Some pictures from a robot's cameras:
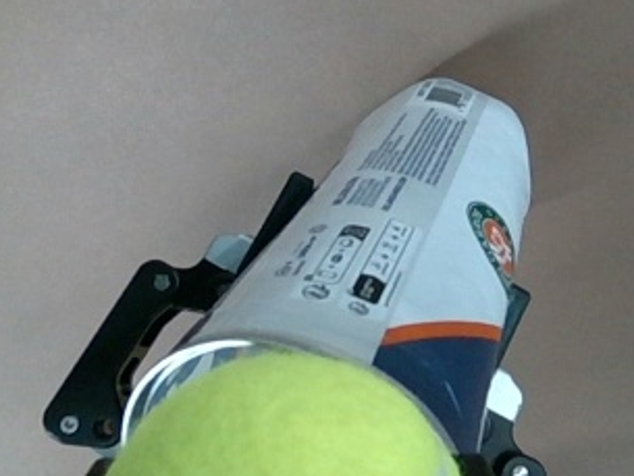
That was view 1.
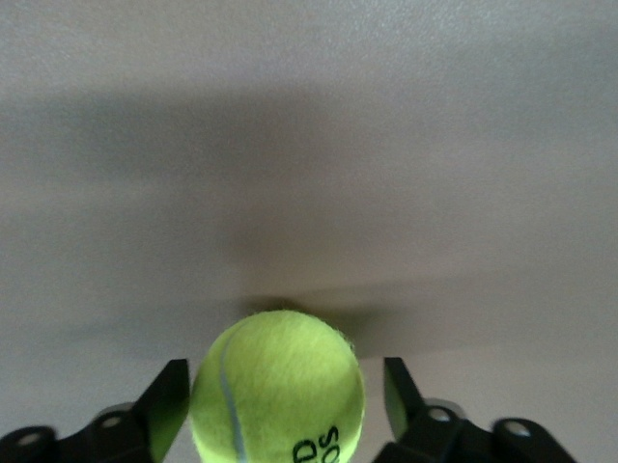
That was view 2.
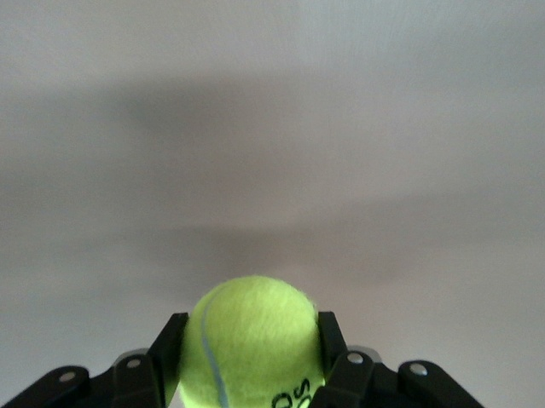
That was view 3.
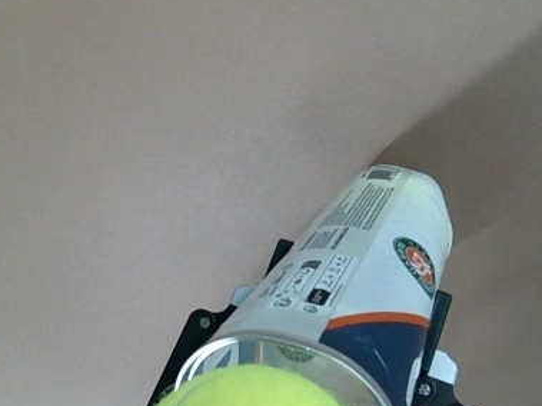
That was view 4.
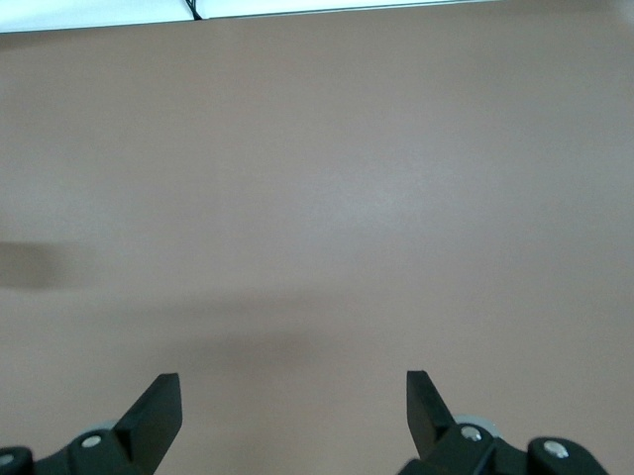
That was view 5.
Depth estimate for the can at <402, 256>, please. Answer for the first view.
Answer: Estimated at 16.0 cm.
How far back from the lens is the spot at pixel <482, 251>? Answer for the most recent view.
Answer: I'd estimate 62.4 cm.
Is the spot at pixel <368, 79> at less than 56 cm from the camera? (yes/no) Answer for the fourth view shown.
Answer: yes
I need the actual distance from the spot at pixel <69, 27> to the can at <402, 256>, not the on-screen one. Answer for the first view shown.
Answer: My estimate is 24.0 cm.
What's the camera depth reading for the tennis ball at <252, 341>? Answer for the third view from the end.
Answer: I'd estimate 11.6 cm.
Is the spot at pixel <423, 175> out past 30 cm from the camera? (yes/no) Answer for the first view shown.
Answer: no
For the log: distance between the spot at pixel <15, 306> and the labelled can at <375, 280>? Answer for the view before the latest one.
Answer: ~39.7 cm
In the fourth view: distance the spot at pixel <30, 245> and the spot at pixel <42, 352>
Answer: Just about 10.7 cm.
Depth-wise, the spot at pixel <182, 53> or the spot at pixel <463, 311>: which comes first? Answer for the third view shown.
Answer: That would be the spot at pixel <182, 53>.
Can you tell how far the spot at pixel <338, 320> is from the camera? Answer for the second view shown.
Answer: That's 17.1 cm.
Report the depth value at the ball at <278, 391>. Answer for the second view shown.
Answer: Roughly 11.2 cm from the viewpoint.
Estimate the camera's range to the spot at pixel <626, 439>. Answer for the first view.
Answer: 36.4 cm.
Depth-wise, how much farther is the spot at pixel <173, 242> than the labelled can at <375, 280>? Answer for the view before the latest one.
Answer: Around 21.9 cm deeper.
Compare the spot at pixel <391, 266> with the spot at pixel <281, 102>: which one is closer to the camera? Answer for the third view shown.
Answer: I'd say the spot at pixel <281, 102>.
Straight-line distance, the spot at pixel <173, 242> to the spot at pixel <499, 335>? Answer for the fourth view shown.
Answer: roughly 22.2 cm
